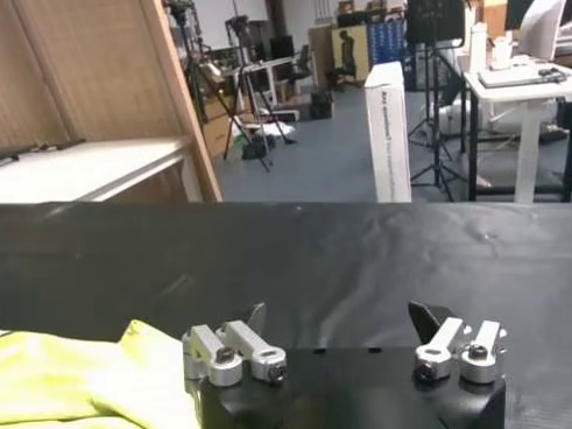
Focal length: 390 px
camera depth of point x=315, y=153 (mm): 3801
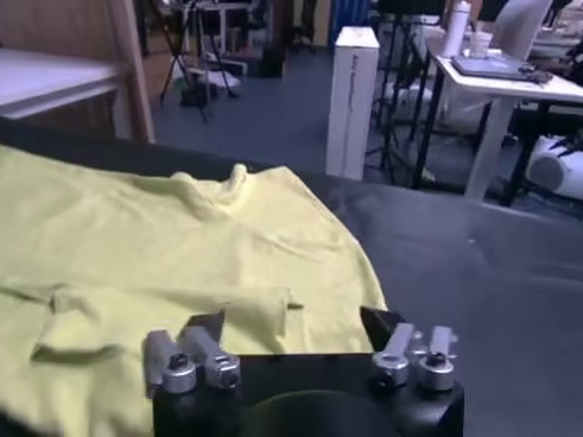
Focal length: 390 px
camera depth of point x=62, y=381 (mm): 246
